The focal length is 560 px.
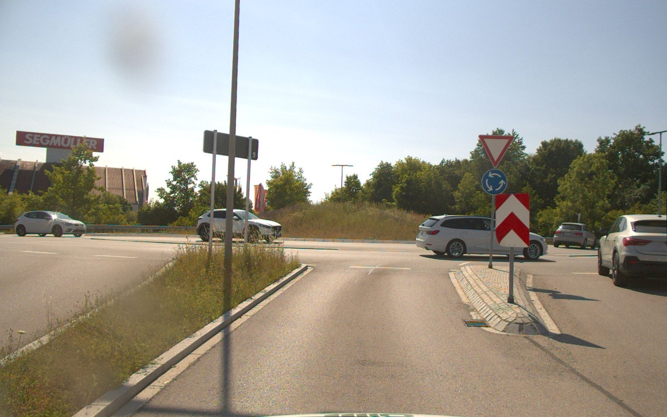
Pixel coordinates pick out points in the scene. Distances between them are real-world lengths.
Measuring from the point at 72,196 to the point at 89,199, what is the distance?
1.85 m

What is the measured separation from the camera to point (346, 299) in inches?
369

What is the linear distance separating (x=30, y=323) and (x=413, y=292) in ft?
20.3

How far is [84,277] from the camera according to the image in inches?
451

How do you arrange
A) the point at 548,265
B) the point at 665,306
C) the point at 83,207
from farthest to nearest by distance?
1. the point at 83,207
2. the point at 548,265
3. the point at 665,306

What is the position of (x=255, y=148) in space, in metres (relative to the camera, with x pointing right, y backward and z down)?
(-2.07, -13.96, -1.34)

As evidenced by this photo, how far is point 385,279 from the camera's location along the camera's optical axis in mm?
12013

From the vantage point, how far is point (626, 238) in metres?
12.1

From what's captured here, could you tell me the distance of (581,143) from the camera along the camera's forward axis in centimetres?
7643

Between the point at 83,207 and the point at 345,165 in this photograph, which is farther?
the point at 345,165

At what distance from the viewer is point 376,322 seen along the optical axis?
7.48 metres

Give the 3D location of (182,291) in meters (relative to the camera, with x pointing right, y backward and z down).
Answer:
(-2.18, -7.83, 1.15)

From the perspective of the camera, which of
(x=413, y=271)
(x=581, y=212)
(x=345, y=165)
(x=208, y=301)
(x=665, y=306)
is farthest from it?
(x=345, y=165)

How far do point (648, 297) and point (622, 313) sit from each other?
97.1 inches

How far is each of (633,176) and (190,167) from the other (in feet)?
185

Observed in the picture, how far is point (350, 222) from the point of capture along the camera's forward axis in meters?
36.9

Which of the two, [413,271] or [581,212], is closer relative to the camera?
[413,271]

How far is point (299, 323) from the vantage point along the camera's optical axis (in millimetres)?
7363

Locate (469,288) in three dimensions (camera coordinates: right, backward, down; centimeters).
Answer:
(250, -1078, 153)

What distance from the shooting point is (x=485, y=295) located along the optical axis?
30.3 ft

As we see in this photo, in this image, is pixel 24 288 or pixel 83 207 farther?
pixel 83 207

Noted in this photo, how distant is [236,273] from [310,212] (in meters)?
29.0

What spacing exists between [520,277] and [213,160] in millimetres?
7333
